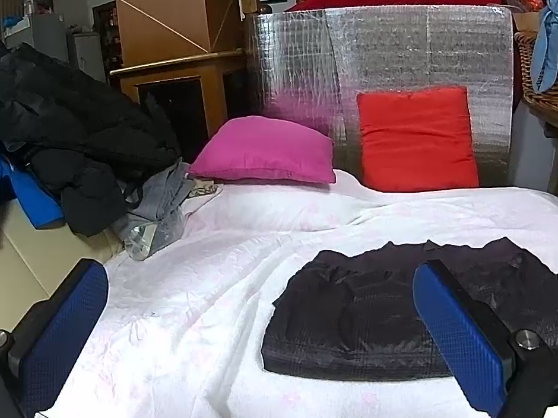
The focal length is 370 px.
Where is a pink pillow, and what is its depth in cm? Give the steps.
Pixel: (251, 147)
Opposite edges: (204, 146), (332, 151)
Size in the image = sqrt((332 - 204)**2 + (151 - 146)**2) = 128 px
Actual size ~ 35.9 cm
Depth = focal length * actual size / size in the image = 370 * 35.9 / 128 = 103.8 cm
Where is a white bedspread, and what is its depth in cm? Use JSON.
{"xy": [168, 372], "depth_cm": 47.2}
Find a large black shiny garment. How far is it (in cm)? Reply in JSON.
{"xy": [346, 321], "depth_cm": 47.4}
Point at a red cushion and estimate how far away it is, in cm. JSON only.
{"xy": [415, 136], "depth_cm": 110.3}
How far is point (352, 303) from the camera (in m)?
0.51
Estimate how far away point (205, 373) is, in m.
0.46
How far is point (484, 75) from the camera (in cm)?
105.5
